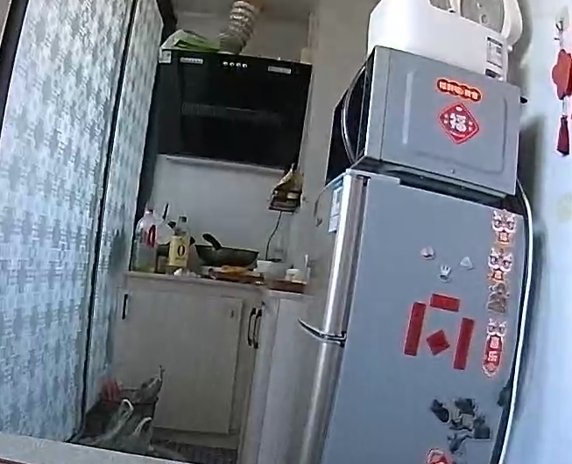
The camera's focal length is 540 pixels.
Where along the depth axis is pixel column 21, row 446, counting from the camera? [m] No need to be exact. Tell me briefly.
Seen from the camera, pixel column 21, row 446 lies at a depth of 0.5 m.

Checking: how far is pixel column 21, row 446 from pixel column 220, row 361? [m] No need to be exact. Tell me briefly.
Taking depth into account, pixel column 21, row 446 and pixel column 220, row 361 are 1.8 m apart.

Checking: how far is pixel column 71, row 103 from my camera right now? [m] No need to be exact. Tell me briefly.
From the viewpoint of this photo, pixel column 71, row 103 is 1.4 m away.

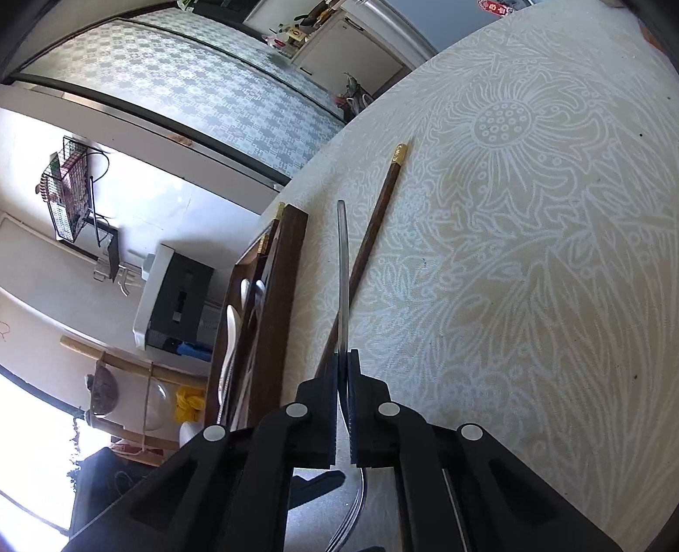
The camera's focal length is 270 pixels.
Where along the depth axis is pixel column 245, row 95, counting from the camera? [m] No need to be exact. Tell me briefly.
Seen from the camera, pixel column 245, row 95 lies at a depth of 1.1 m.

Checking: how far is pixel column 520, row 289 from pixel column 399, row 229? [m] No need to be exact. Tell me briefly.
Taking depth into account, pixel column 520, row 289 and pixel column 399, row 229 are 0.1 m apart.

Checking: how far is pixel column 399, row 229 from my camera right now? [m] No need to be exact. Tell me briefly.
From the viewpoint of this photo, pixel column 399, row 229 is 0.2 m away.

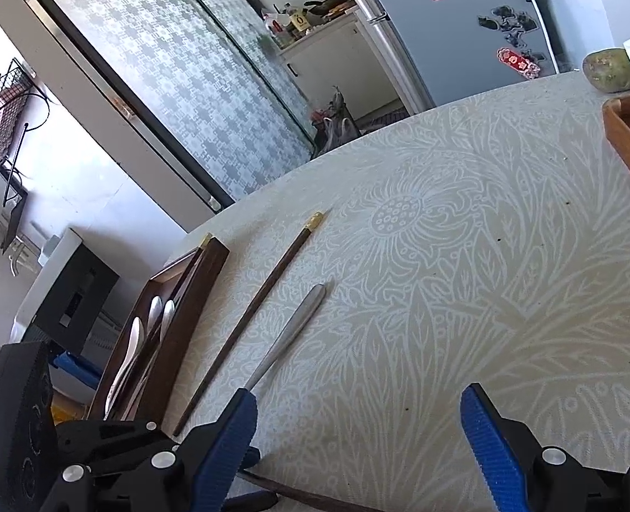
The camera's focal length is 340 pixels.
Where along the depth axis is pixel column 77, row 414, counting from the camera? [m] No need to be exact. Tell me briefly.
Seen from the camera, pixel column 77, row 414 lies at a depth of 1.0 m.

Checking: how far is pixel column 613, row 289 from pixel column 532, row 39? [m] No need to be exact. Tell me briefly.
Taking depth into account, pixel column 613, row 289 and pixel column 532, row 39 are 0.8 m apart.

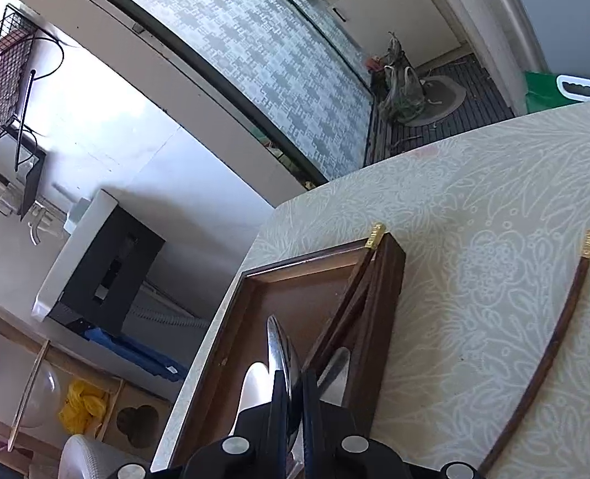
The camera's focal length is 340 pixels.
Where along the depth axis is pixel column 152, row 241, counting from the camera? [m] No need to be exact. Tell me briefly.
Seen from the camera, pixel column 152, row 241 lies at a depth of 0.9 m.

Checking: how far is pixel column 504, row 115 from pixel column 518, row 81? [m] No need to be exact. Tell me briefly.
Taking depth into account, pixel column 504, row 115 and pixel column 518, row 81 are 0.3 m apart.

